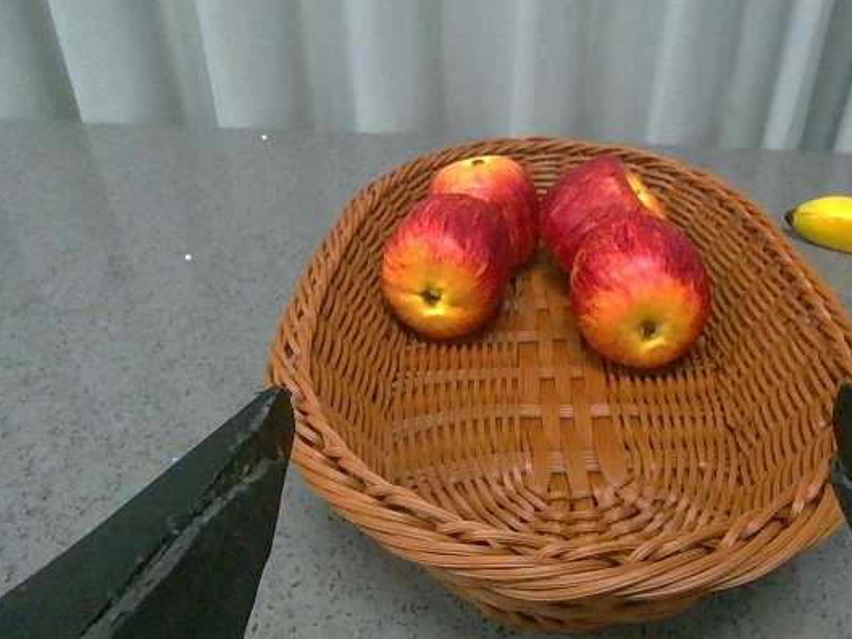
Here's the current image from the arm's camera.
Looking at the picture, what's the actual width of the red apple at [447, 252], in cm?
Close to 6 cm.
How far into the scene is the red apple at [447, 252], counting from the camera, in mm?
Estimated at 300 mm.
